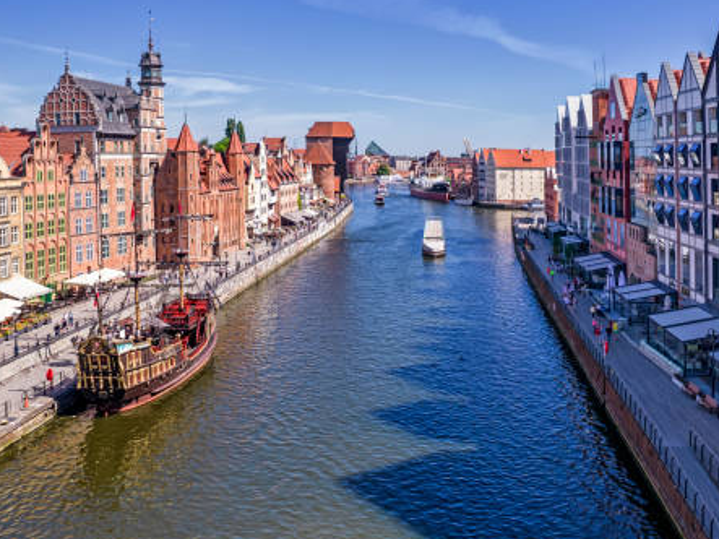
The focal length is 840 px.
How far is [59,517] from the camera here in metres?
33.1

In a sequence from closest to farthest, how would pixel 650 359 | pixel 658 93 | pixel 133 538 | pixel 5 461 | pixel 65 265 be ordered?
pixel 133 538, pixel 5 461, pixel 650 359, pixel 658 93, pixel 65 265

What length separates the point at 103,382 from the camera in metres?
45.1

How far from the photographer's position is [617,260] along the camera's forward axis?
74688 mm

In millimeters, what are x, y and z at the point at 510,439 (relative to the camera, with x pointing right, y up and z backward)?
(7356, -8264, -40506)

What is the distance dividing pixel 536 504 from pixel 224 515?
1231cm

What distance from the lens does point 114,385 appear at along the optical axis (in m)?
45.2

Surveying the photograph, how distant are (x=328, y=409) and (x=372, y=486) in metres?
10.8

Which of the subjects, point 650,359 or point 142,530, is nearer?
point 142,530

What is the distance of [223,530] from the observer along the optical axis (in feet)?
103

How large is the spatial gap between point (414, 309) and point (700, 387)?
37626mm

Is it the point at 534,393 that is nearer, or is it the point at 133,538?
the point at 133,538

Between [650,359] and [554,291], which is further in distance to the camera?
[554,291]

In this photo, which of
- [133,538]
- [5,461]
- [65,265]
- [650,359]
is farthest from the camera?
[65,265]

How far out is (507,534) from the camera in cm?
3050

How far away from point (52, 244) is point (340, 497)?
50822 mm

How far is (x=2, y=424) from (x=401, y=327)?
3431 centimetres

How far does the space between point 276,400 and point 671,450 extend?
74.2 feet

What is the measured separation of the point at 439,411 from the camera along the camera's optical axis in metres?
44.9

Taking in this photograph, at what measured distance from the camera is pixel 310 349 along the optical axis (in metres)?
60.0

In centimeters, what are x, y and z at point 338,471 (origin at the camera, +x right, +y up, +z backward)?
(-91, -884, -3663)

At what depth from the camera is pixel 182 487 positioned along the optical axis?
35.9 meters

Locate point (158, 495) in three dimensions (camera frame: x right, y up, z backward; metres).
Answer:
(-8.37, -9.43, -35.13)
